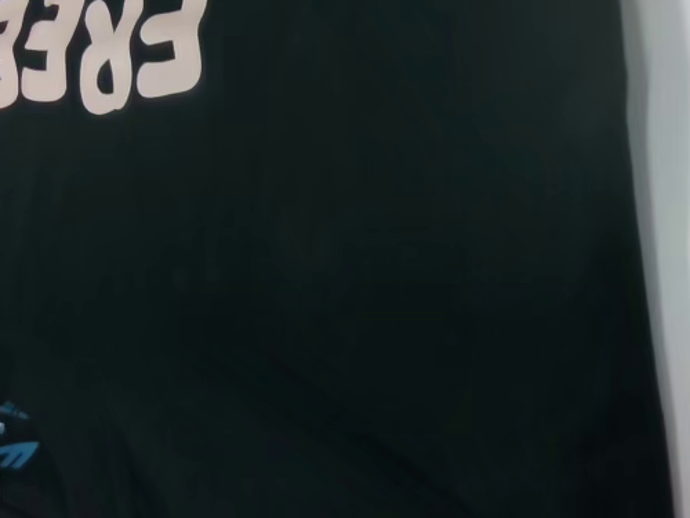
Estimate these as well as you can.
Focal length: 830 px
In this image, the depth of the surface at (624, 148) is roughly 20.8 centimeters.
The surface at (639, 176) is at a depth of 20.6 centimeters.
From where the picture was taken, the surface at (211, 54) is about 30.3 centimeters away.
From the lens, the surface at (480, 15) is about 23.7 centimeters away.
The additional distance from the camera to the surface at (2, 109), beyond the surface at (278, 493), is 12.4 centimeters.
